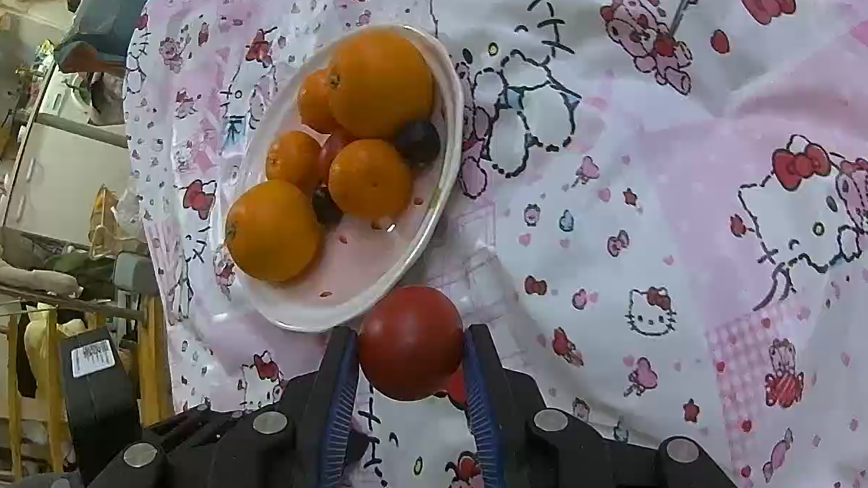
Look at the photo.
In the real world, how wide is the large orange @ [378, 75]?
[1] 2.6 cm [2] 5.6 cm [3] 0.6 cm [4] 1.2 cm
2

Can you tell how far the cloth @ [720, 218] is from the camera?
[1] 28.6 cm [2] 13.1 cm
2

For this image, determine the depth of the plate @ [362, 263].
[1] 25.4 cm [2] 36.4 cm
1

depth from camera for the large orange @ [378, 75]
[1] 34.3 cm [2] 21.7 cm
2

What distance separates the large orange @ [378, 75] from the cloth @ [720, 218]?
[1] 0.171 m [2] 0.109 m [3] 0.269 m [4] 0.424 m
1

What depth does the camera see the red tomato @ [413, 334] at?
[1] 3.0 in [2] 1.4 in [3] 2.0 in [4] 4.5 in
4

